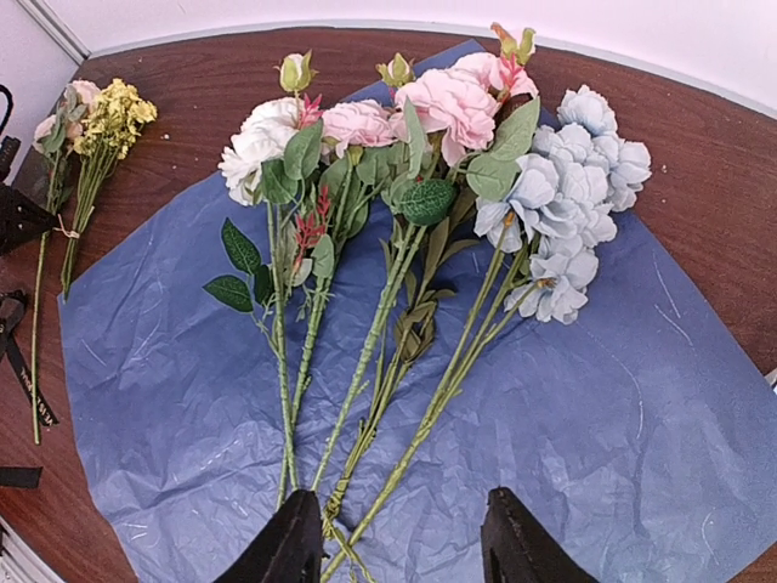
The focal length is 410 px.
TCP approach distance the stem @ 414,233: 8.1 inches
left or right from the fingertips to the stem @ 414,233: Right
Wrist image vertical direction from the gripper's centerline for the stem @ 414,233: Up
